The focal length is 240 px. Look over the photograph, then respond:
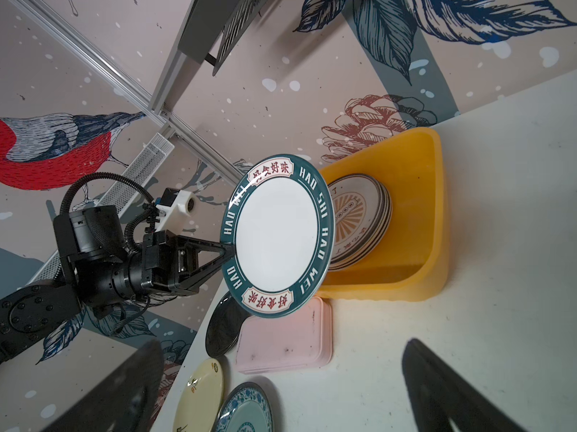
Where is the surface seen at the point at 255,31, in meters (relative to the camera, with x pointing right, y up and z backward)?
(-0.063, 0.333, -0.460)

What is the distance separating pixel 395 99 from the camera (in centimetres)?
46.2

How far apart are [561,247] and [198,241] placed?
1.302 ft

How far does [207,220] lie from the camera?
31.06 inches

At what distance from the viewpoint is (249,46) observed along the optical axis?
19.24 inches

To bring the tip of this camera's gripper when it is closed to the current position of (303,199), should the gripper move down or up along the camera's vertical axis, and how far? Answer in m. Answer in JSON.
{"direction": "up", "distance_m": 0.067}

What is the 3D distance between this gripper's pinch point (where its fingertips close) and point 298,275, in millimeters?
160

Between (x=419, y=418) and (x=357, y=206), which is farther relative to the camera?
(x=357, y=206)

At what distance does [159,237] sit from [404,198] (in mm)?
368

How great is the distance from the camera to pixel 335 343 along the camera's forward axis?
351mm

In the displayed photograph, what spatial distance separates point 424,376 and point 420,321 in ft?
0.804

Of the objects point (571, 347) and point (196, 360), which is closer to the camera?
point (571, 347)

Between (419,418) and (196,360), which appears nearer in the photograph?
(419,418)

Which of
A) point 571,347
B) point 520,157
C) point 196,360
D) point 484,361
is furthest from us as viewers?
point 196,360

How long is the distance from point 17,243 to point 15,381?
263 millimetres

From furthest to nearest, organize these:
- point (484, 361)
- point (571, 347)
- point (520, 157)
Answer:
point (520, 157) > point (484, 361) > point (571, 347)

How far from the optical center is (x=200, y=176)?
790mm

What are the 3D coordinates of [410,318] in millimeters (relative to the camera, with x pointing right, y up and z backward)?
(148, -116, -300)

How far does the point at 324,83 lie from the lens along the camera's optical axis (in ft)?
1.608

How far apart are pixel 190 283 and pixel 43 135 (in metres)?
0.580

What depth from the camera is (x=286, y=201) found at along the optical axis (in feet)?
0.972

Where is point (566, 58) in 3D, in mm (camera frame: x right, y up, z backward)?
(375, 199, -332)

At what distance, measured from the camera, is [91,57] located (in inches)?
24.16

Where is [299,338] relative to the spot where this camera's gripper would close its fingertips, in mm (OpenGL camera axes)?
(19, -120, -266)

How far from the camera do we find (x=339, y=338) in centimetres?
35.0

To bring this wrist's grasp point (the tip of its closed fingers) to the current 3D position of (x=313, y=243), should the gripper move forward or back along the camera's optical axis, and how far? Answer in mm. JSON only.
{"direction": "forward", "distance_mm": 156}

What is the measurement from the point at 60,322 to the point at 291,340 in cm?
29.3
